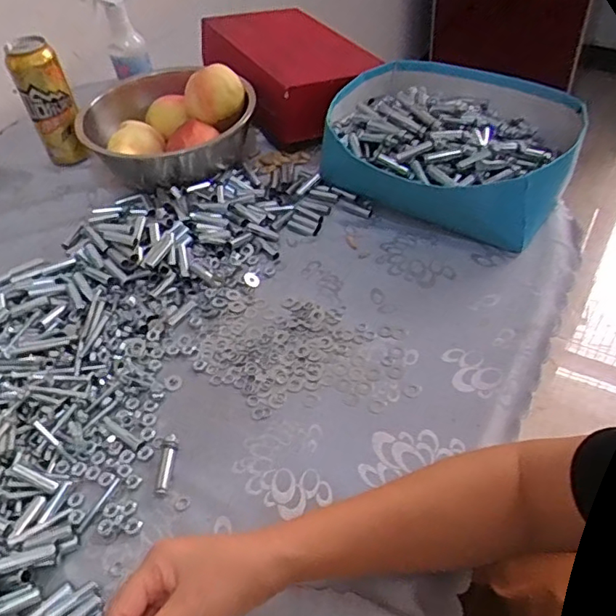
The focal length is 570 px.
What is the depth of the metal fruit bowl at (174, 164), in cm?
77.2
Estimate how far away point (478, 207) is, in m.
0.67
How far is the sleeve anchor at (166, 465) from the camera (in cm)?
49.7
